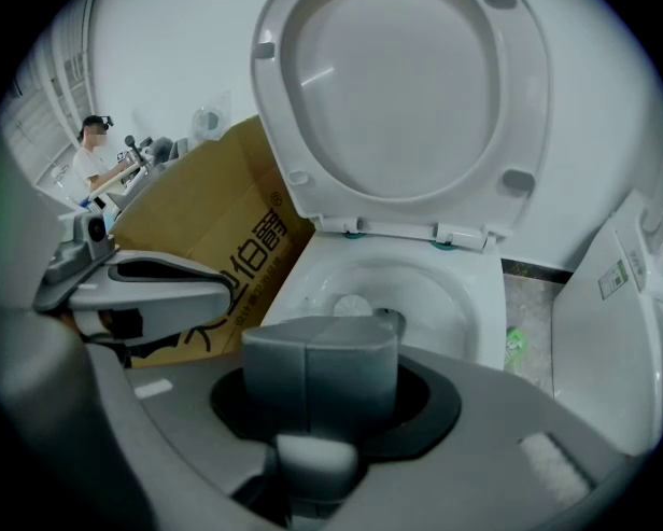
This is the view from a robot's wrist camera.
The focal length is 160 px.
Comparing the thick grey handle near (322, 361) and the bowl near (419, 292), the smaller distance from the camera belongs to the thick grey handle.
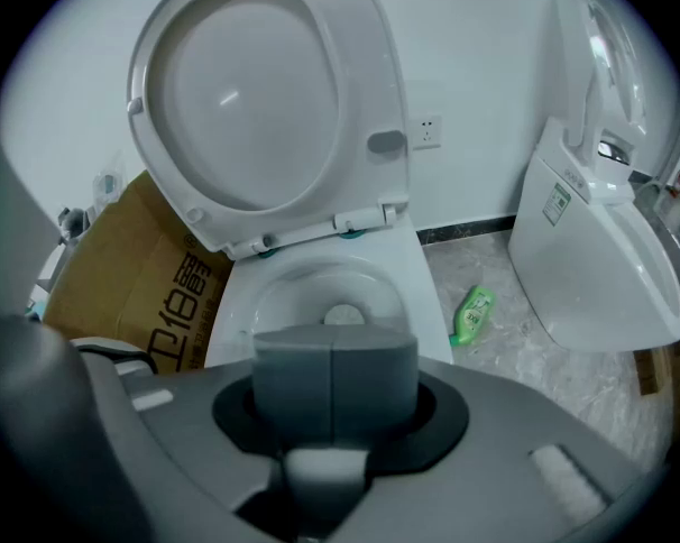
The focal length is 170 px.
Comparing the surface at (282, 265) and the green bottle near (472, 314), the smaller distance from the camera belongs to the surface at (282, 265).
